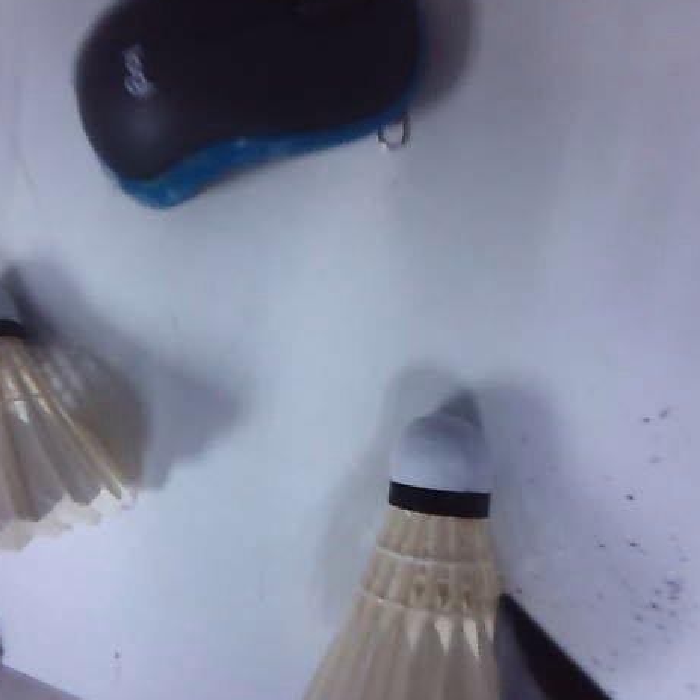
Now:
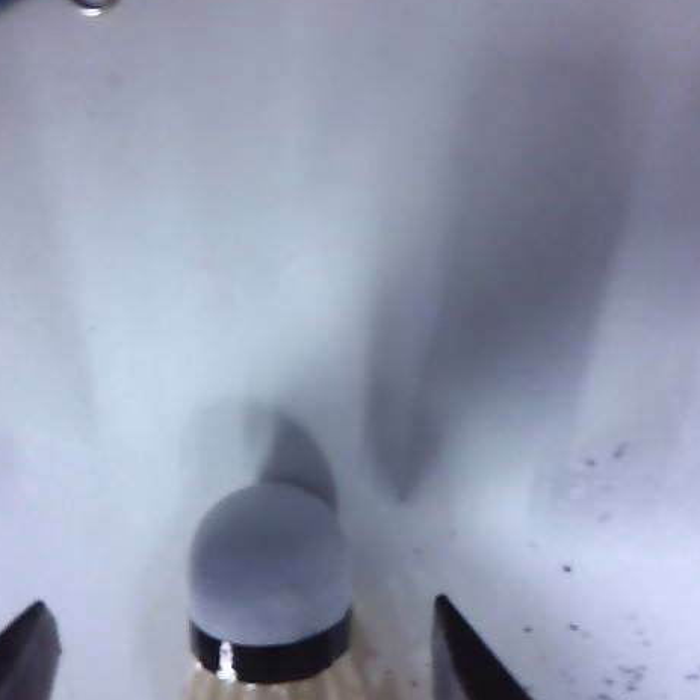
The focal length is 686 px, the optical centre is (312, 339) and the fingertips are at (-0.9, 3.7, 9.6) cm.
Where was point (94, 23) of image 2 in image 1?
[391, 155]
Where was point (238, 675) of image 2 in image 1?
[421, 510]
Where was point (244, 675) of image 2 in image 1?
[425, 509]
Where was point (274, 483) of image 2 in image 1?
[446, 413]
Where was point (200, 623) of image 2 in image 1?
[398, 479]
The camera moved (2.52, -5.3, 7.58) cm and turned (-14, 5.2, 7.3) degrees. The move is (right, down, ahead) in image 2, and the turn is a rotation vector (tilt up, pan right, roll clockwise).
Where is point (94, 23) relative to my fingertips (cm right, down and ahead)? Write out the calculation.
Match in image 1: (391, 155)
Lens distortion: small
Without the rotation = (391, 155) rotated by (14, -5.2, -7.3) degrees = (295, -45)
Shift in x = 295 - 94 = 201 px
Pixels from centre = 295 - 312 = -17 px
Depth = (focal length * move right - pixels from centre * move ahead) / shift = (686 * 2.52 - (-17) * 7.58) / 201 = (1728.72 - (-128.86)) / 201 = 1857.58 / 201 = 9.2 cm
Right of the camera = (x - centre x) * depth / focal length = (94 - 312) * 9.2 / 686 = -2.9 cm
Down from the camera = (y - centre y) * depth / focal length = (23 - 339) * 9.2 / 686 = -4.2 cm
From the fingertips = (right, down, depth) - fingertips = (-2.9, -4.2, 9.2) - (-0.9, 3.7, 9.6) = (-2.0, -7.9, -0.4) cm
Between the fingers? no
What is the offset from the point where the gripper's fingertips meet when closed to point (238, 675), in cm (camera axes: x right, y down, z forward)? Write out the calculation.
Match in image 1: (421, 510)
Lens distortion: small
Without the rotation = (421, 510) rotated by (14, -5.2, -7.3) degrees = (365, 328)
Shift in y = 328 - 675 = -347 px
Pixels from centre = 328 - 339 = -11 px
Depth = (focal length * move down - pixels from centre * move ahead) / shift = (686 * (-5.3) - (-11) * 7.58) / (-347) = (-3635.8 - (-83.38)) / (-347) = -3552.42 / (-347) = 10.2 cm
Right of the camera = (x - centre x) * depth / focal length = (238 - 312) * 10.2 / 686 = -1.1 cm
Down from the camera = (y - centre y) * depth / focal length = (675 - 339) * 10.2 / 686 = 5.0 cm
From the fingertips = (right, down, depth) - fingertips = (-1.1, 5.0, 10.2) - (-0.9, 3.7, 9.6) = (-0.2, 1.3, 0.6) cm
Between the fingers? maybe
